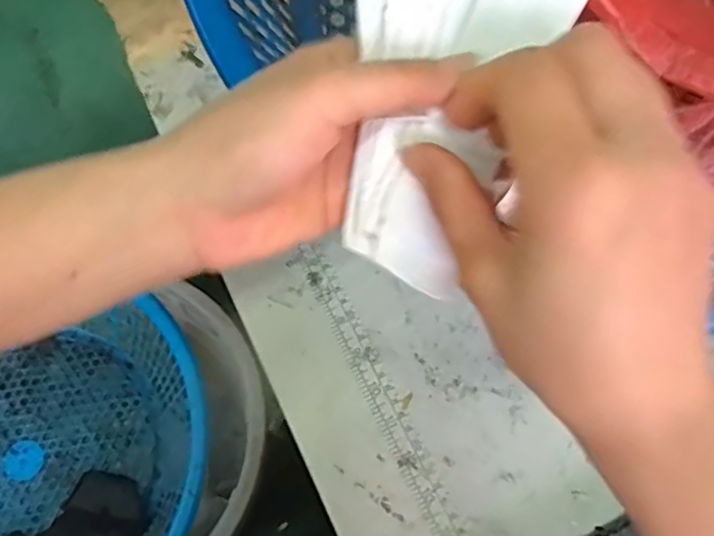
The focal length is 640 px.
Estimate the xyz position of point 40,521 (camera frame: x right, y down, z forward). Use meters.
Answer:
(-0.421, 0.337, 0.831)

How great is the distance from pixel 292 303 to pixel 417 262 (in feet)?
0.72

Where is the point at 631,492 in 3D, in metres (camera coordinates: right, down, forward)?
(0.084, 0.069, 0.199)

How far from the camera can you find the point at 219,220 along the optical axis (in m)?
0.23

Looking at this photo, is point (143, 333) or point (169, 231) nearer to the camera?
point (169, 231)

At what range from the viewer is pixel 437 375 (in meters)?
0.44

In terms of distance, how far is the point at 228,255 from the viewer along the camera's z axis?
0.25 meters

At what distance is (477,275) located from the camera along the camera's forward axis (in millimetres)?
217

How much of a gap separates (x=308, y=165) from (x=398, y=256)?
54 millimetres

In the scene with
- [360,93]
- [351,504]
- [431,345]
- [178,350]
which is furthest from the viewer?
[178,350]

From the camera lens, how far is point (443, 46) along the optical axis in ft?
0.80

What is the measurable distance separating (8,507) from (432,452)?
0.69 m

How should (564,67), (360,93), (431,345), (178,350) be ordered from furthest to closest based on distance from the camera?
(178,350) → (431,345) → (360,93) → (564,67)

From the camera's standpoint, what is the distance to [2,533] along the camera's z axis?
826 mm

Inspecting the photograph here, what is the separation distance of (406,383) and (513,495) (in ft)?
0.32

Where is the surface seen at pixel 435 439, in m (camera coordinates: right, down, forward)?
(0.051, 0.113, 0.422)

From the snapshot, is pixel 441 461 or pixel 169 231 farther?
pixel 441 461

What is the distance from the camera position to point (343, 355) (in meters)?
0.44

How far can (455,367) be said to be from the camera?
0.44 meters

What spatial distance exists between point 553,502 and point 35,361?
0.78 metres

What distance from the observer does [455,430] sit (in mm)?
425

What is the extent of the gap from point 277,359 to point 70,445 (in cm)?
57.5

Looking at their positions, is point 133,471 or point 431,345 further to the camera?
point 133,471
